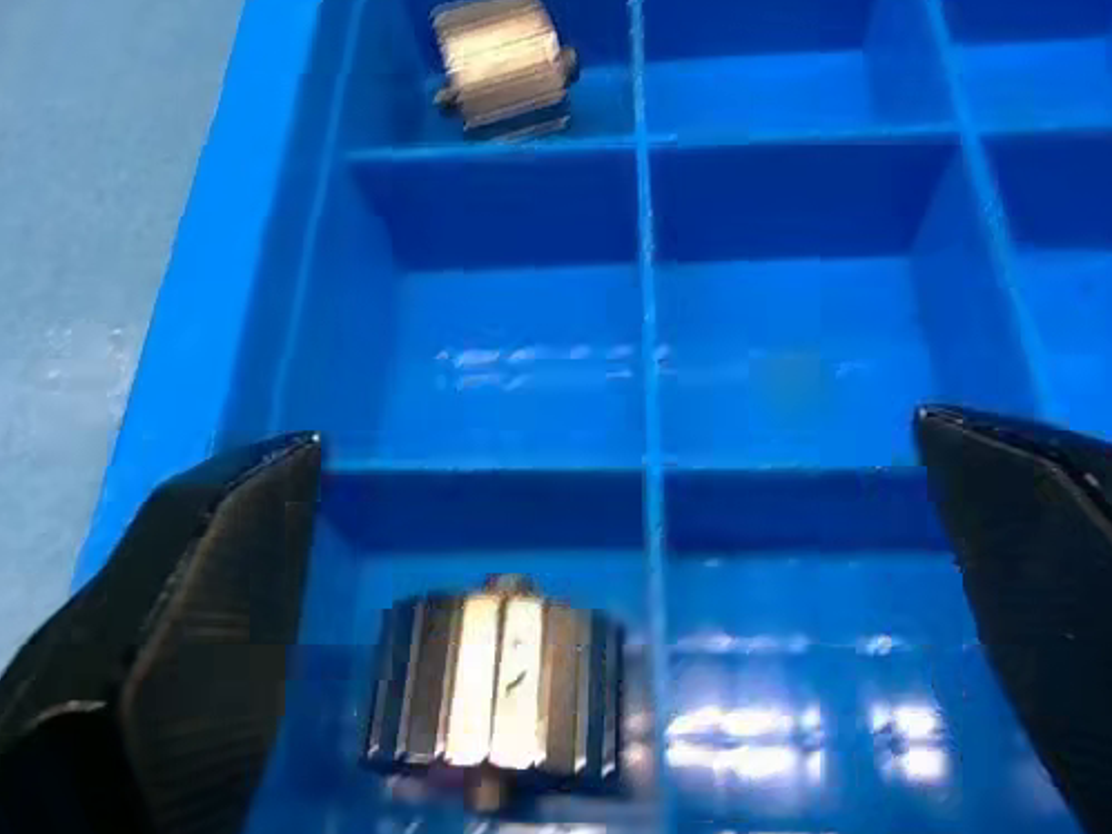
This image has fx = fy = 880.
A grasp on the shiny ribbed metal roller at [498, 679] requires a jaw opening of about 34 mm.
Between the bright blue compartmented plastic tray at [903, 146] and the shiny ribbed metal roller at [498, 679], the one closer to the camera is the shiny ribbed metal roller.
